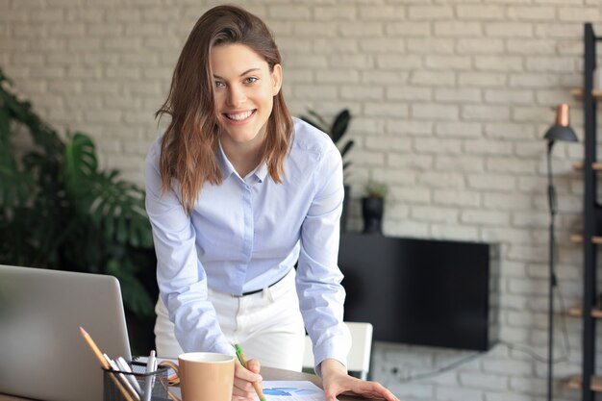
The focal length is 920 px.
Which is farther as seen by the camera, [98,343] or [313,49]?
[313,49]

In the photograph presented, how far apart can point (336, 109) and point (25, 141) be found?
183cm

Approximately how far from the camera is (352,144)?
434 centimetres

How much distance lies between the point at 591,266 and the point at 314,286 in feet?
7.65

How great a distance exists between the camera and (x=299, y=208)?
210cm

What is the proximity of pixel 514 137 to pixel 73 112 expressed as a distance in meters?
2.42

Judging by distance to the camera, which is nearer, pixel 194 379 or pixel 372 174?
pixel 194 379

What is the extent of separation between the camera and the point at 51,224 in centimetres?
464

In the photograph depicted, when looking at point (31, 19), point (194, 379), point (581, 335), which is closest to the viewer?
point (194, 379)

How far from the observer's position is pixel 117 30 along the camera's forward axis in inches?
197

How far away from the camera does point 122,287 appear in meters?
4.49

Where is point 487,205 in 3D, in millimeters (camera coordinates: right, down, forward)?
(882, 23, 4363)

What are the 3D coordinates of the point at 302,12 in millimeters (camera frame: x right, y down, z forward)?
(7, -943, 4629)

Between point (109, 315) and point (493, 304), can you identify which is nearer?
point (109, 315)

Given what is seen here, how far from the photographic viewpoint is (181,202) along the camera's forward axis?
1.99m

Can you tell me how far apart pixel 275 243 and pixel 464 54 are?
2.48 meters

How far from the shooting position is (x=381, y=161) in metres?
4.52

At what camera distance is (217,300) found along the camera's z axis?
2.24 metres

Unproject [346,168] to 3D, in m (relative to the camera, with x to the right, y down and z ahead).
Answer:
(0.23, -0.16, 4.56)

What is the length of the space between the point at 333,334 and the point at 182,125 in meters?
0.54

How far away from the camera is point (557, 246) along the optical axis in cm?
427

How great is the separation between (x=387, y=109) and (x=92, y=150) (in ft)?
4.90

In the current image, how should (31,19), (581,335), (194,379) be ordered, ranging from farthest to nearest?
(31,19)
(581,335)
(194,379)
